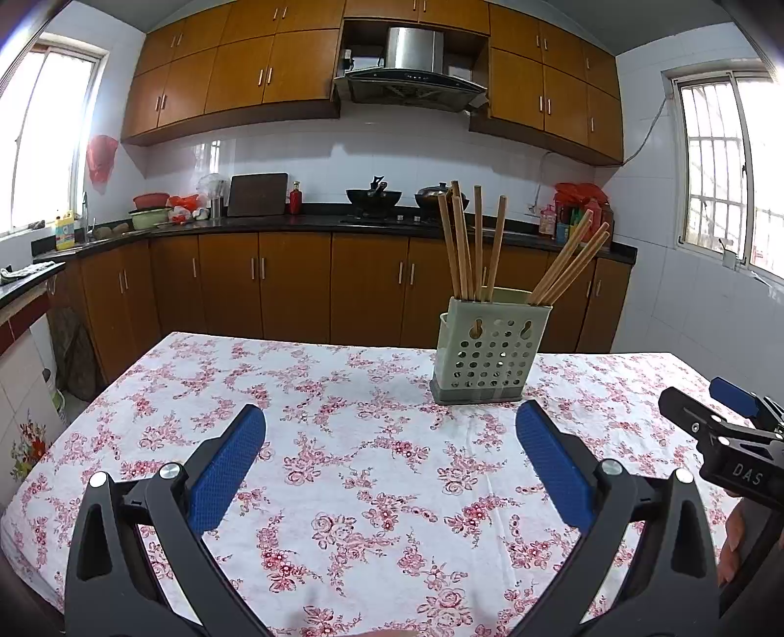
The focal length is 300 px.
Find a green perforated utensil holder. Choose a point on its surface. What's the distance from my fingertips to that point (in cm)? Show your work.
Where the fingertips would meet: at (390, 397), depth ~ 13.1 cm
Green perforated utensil holder: at (488, 343), depth ~ 35.2 cm
Ahead = object depth - fingertip depth = 35.2 - 13.1 = 22.1 cm
Right of the fingertips ~ 11.8 cm
Down from the fingertips ~ -0.4 cm
Straight-line distance = sqrt(ahead**2 + right**2 + down**2) = sqrt(22.1**2 + 11.8**2 + (-0.4)**2) = 25.1 cm
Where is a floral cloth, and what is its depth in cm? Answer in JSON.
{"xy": [382, 507], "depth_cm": 22.7}
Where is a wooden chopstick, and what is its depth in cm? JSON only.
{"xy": [562, 259], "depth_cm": 29.5}
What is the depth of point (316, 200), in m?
1.874
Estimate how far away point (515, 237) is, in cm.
159.8
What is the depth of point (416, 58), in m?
1.302
